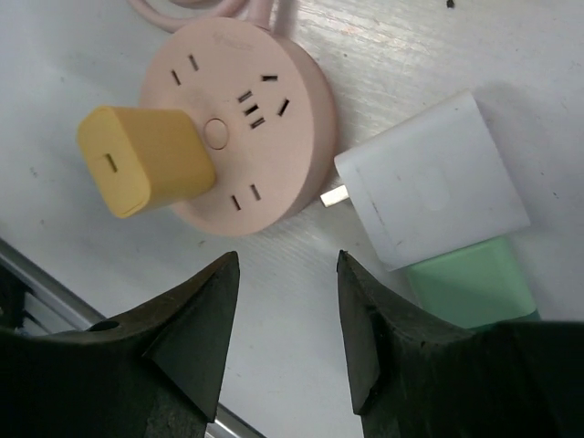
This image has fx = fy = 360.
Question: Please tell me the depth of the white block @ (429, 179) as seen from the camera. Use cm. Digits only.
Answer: 13.0

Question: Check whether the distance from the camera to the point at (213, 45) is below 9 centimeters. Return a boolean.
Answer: False

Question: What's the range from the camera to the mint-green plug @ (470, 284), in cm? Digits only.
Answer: 13.8

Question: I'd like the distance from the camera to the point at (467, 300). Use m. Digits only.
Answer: 0.140

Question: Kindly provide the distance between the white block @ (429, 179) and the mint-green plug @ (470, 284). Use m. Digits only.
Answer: 0.045

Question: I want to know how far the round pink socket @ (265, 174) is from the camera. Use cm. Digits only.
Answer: 16.0

